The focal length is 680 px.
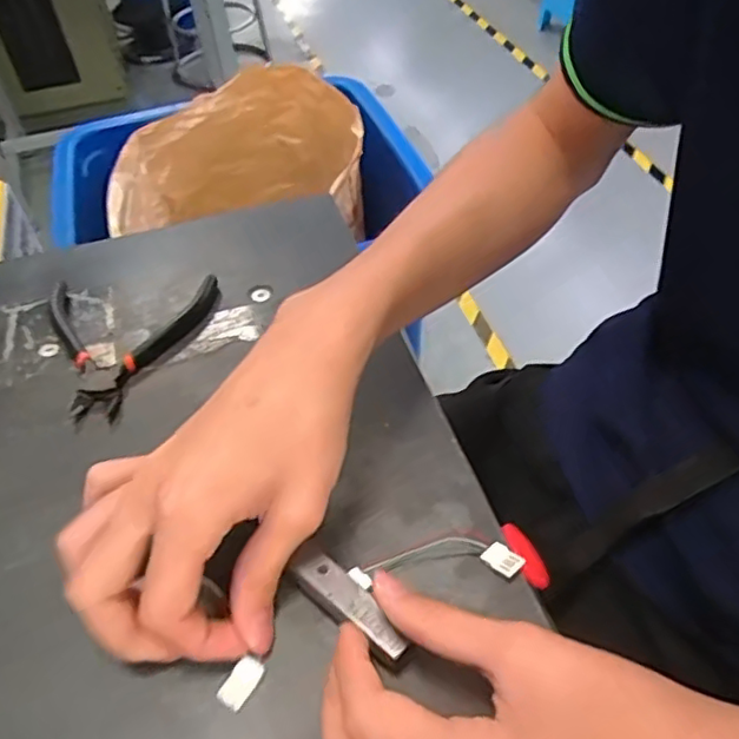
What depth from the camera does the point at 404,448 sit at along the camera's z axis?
1.182 feet

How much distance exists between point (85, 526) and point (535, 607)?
193 millimetres

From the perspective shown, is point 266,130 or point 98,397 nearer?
point 98,397

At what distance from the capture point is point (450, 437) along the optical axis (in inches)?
14.31

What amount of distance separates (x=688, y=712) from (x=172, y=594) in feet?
0.61

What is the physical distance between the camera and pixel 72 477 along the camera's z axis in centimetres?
35.5

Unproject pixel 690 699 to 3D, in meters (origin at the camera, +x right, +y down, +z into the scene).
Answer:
(0.110, 0.113, 0.231)

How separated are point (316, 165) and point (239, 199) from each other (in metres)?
0.14

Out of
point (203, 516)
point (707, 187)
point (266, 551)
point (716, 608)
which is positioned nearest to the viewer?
point (203, 516)

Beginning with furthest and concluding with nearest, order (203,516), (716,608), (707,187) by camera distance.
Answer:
(716,608), (707,187), (203,516)

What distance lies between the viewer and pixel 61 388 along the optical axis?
40.0cm

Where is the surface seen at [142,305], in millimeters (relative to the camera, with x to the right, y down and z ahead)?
(-148, -42, 450)

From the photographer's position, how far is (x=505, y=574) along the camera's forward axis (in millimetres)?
304

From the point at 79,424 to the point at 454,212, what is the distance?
23.6 cm

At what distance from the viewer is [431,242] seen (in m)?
0.35

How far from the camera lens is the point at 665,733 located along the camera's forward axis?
0.709 feet

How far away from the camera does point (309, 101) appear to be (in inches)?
40.12

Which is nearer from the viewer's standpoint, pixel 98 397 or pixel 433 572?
pixel 433 572

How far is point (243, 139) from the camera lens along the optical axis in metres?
1.03

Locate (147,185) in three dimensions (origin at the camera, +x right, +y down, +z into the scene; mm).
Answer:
(-294, -245, 913)

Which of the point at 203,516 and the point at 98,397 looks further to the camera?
the point at 98,397

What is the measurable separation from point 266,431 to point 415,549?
9.8cm

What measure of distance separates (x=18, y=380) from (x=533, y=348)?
0.41 meters
